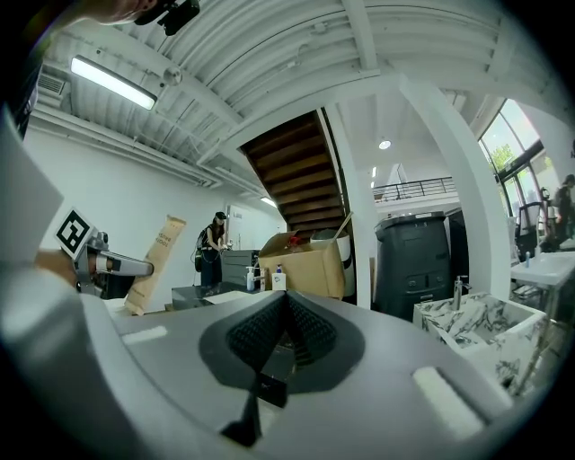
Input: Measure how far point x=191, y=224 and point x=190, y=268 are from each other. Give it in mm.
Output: 858
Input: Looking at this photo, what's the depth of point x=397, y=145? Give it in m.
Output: 4.267
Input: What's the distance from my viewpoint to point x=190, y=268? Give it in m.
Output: 2.211
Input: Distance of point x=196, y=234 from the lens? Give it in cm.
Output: 240.9
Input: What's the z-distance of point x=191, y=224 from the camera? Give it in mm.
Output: 2353
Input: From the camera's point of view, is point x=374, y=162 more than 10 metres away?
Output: Nope
